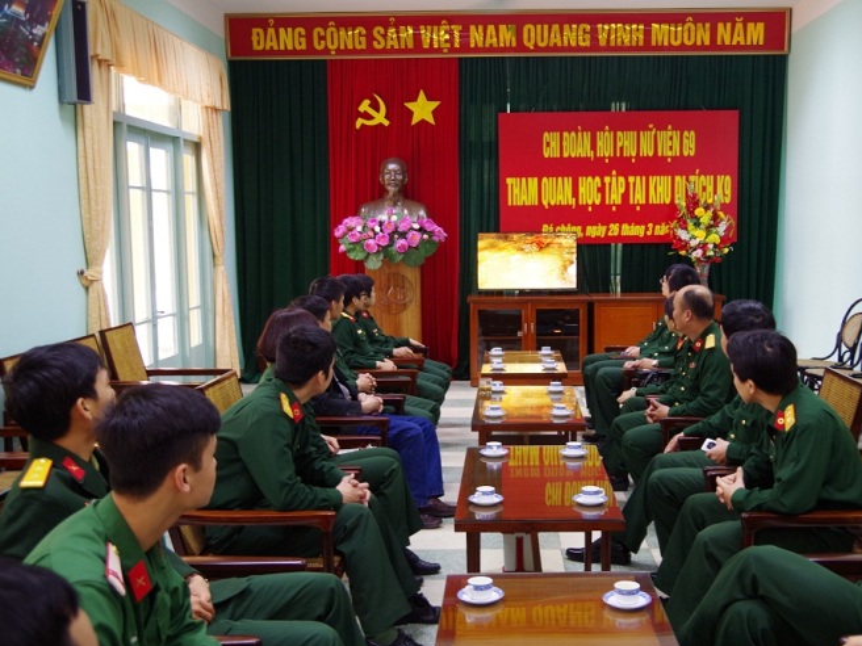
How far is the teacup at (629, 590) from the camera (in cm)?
275.8
